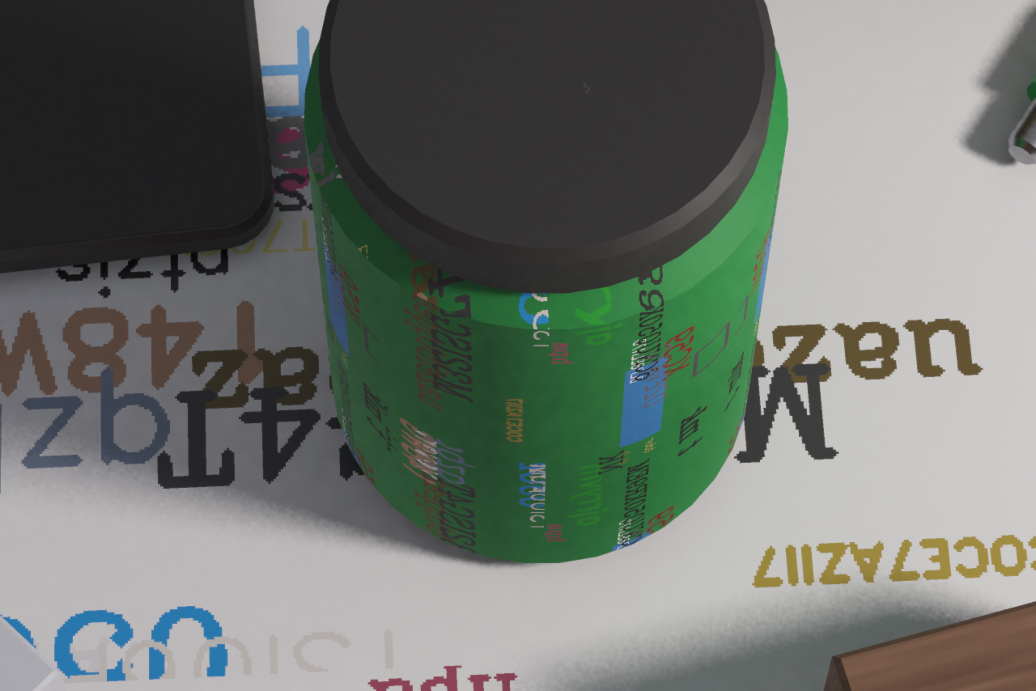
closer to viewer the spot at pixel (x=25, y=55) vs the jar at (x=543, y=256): The jar at (x=543, y=256)
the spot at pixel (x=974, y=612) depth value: 706 mm
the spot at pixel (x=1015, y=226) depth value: 740 mm
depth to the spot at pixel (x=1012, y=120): 750 mm
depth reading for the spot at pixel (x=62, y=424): 722 mm
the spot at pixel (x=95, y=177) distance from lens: 735 mm
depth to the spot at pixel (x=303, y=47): 757 mm
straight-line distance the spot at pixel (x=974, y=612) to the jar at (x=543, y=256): 158 mm
